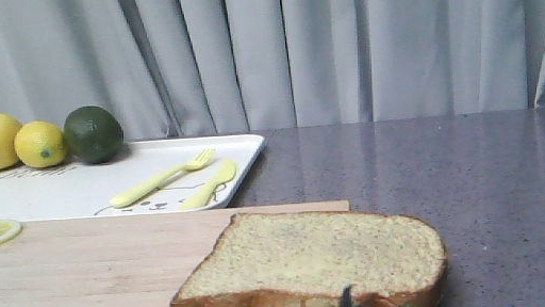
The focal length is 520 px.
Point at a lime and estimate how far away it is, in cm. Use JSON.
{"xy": [93, 135], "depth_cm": 63.0}
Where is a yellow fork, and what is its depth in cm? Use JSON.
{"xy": [131, 195], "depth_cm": 51.0}
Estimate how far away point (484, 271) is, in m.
0.33
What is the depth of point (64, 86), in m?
0.76
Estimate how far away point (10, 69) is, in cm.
75.4
